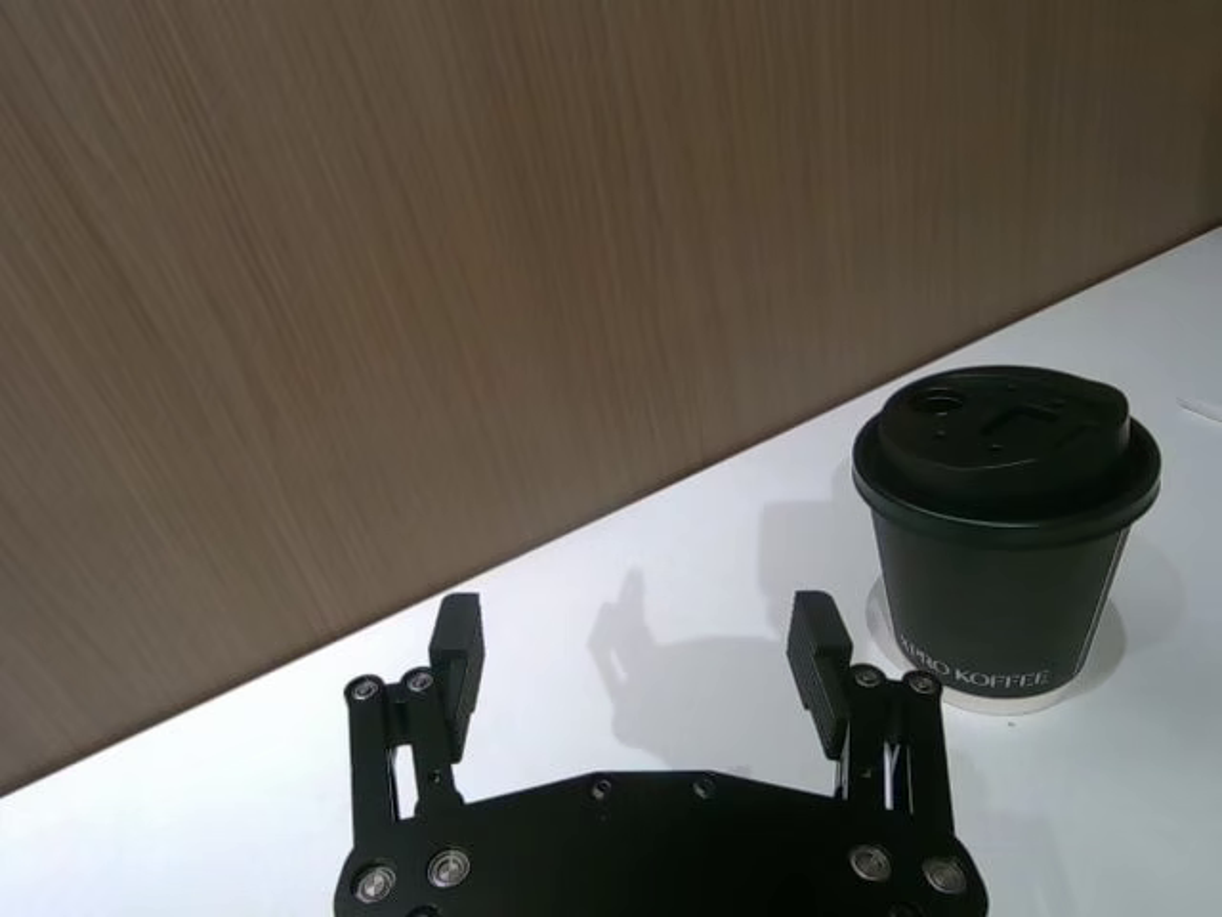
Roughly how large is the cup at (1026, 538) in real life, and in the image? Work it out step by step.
True size ~ 11.6 cm
Edges: (979, 367), (1066, 684)
Size in pixels = sqrt((1066 - 979)**2 + (684 - 367)**2) = 329 px
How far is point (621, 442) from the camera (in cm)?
42.8
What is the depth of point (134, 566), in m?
0.334
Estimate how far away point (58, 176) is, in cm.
27.0
